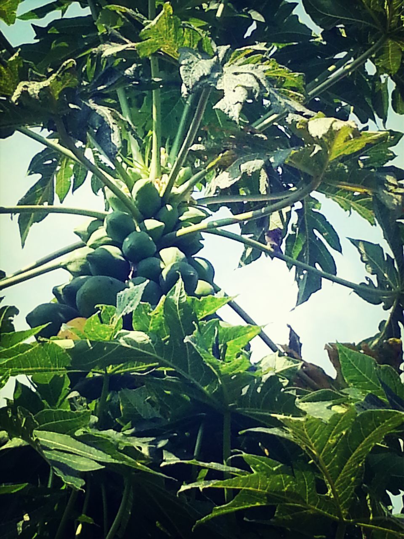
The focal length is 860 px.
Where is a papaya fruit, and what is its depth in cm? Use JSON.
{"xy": [50, 317], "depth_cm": 231.5}
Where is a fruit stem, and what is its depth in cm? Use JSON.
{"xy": [301, 264], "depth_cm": 257.6}
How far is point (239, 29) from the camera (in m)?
2.727
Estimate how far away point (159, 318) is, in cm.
195.7
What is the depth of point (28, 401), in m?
1.937
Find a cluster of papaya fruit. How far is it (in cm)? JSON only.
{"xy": [129, 259], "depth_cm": 244.4}
